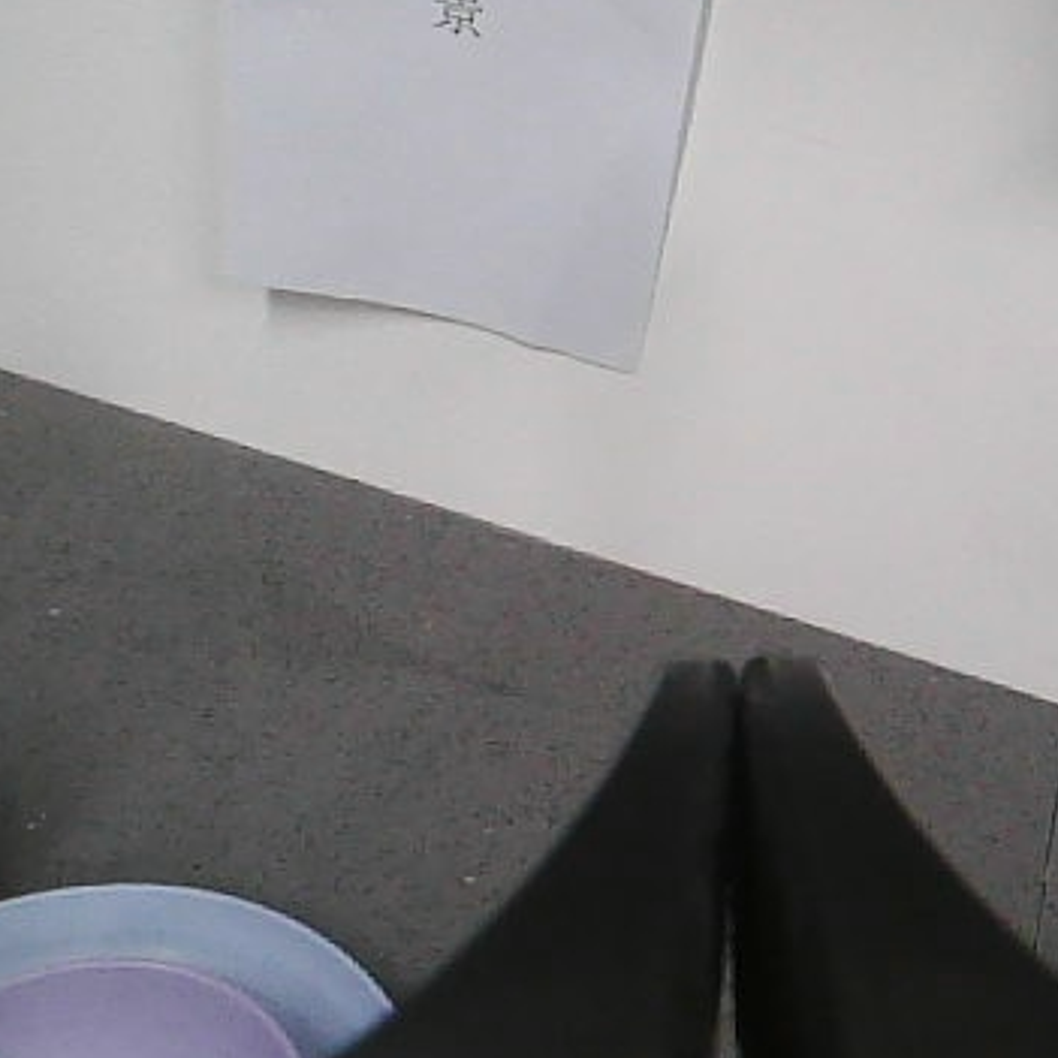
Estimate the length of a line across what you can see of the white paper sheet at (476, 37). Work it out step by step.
Real span ≈ 21.1 cm
Edges: (223, 29), (696, 45)
Apparent span = sqrt((696 - 223)^2 + (45 - 29)^2) = 473 px
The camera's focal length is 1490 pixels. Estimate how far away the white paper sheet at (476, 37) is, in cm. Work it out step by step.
Distance = focal length * real span / apparent span = 1490 * 21.1 / 473 = 66.5 cm
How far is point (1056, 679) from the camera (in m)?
0.73
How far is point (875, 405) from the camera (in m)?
0.69
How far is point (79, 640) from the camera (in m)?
0.67
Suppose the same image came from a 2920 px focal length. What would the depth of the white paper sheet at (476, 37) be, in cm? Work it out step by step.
Distance = focal length * real span / apparent span = 2920 * 21.1 / 473 = 130.3 cm
